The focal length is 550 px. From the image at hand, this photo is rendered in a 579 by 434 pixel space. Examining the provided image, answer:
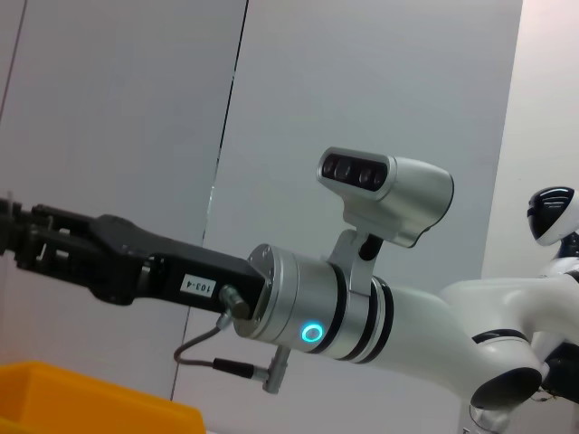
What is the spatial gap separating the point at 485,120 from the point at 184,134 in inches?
15.91

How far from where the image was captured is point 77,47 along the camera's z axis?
0.530 meters

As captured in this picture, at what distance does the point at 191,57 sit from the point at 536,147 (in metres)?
2.062

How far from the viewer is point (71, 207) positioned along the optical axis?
1.823 feet

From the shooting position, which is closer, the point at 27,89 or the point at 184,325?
the point at 27,89

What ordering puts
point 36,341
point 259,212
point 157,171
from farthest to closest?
point 259,212 > point 157,171 > point 36,341

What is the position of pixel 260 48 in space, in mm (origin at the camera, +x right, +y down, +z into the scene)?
(-35, -258, 834)

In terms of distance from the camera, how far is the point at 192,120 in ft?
2.467

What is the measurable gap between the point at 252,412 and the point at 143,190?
354 millimetres

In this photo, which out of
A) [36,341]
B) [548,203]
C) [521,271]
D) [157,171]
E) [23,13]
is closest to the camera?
[23,13]

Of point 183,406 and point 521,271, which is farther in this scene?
point 521,271

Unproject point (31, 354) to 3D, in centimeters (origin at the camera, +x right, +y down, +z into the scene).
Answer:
(-24.3, 13.1, 53.6)

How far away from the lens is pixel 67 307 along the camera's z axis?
1.884ft

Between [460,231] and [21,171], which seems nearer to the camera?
[21,171]

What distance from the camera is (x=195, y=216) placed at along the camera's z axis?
80.2cm

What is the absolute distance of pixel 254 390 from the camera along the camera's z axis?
78.8cm

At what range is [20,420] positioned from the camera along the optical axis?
51.6cm

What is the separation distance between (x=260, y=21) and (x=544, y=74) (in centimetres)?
197.3

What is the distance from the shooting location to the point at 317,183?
2.604 feet

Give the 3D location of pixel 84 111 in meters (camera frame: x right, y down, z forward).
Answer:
(-0.198, -0.107, 0.552)

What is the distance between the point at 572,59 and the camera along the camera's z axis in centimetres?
237.5

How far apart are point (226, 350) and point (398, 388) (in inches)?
9.71

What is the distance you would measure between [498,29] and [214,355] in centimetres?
60.5
